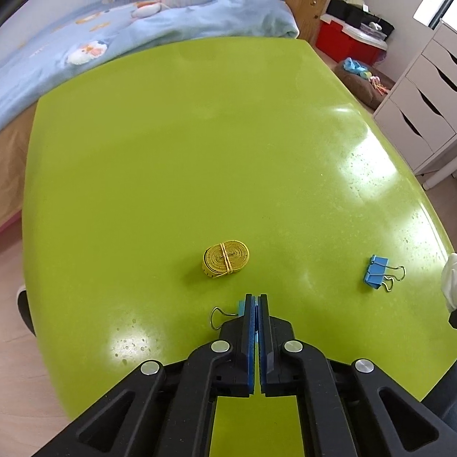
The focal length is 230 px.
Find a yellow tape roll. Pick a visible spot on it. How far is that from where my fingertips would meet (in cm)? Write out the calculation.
Where the fingertips would meet: pixel (256, 305), depth: about 13.1 cm
Yellow tape roll: pixel (226, 257), depth: about 14.0 cm
Forward = object depth - fingertip depth = 14.0 - 13.1 = 0.9 cm
Right of the fingertips: about -1.8 cm
Down from the fingertips: about -2.8 cm
Straight-line distance = sqrt(forward^2 + right^2 + down^2) = sqrt(0.9^2 + (-1.8)^2 + (-2.8)^2) = 3.4 cm
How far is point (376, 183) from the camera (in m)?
0.206
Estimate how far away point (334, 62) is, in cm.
104.3
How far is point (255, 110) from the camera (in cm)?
20.5
